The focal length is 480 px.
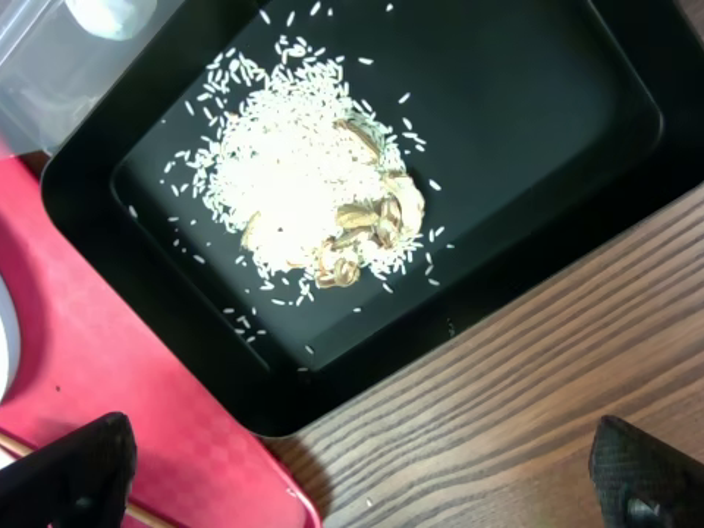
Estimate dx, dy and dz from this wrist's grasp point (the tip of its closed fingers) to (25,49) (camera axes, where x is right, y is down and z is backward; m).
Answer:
(-0.112, -0.107, -0.066)

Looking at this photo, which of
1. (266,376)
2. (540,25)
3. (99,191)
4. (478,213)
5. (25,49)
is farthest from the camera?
(266,376)

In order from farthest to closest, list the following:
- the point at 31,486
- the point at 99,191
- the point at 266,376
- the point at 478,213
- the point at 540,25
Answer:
the point at 266,376
the point at 99,191
the point at 478,213
the point at 540,25
the point at 31,486

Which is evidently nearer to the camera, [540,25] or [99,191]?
[540,25]

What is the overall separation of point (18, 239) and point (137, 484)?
193 mm

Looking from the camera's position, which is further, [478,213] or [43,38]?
[478,213]

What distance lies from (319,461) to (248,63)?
246 mm

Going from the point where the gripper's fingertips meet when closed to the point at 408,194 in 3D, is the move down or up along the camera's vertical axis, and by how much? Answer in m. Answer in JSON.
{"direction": "up", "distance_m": 0.069}

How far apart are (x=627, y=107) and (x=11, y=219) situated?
0.348 m

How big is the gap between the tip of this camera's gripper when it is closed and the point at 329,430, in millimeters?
224

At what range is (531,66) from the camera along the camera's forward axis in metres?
0.213

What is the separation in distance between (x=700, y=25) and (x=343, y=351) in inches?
9.11

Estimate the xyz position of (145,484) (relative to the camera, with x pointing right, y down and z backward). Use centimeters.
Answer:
(-15.1, 16.2, -35.1)

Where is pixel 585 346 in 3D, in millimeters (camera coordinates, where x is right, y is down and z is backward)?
(126, 45, -253)

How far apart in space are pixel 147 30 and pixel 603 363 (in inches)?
11.30

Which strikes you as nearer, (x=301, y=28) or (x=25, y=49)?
(x=25, y=49)

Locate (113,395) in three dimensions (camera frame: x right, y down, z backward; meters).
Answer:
(-0.163, 0.090, -0.327)

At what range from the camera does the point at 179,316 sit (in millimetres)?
272

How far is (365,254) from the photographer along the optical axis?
0.254 metres

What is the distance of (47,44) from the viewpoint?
0.173 m

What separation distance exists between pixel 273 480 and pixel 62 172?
0.231 metres

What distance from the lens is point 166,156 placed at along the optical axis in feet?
0.856

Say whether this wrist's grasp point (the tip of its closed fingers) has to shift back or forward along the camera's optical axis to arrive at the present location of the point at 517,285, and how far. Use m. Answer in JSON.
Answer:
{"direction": "forward", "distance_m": 0.122}

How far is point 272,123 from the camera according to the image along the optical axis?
242 millimetres

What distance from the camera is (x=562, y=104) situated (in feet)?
0.709

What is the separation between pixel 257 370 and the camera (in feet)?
0.952

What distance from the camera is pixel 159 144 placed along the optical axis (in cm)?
26.0
